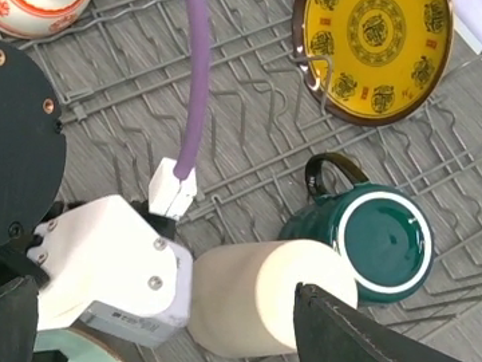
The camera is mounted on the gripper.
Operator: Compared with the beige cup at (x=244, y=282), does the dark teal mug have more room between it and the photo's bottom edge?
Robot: yes
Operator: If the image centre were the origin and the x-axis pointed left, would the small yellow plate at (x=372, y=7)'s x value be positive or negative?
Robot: negative
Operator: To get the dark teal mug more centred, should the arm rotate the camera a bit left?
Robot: no
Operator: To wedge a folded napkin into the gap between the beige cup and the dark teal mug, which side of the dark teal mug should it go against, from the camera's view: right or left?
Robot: left
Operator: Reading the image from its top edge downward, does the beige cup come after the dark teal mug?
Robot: yes
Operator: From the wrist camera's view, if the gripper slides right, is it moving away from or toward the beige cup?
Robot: toward
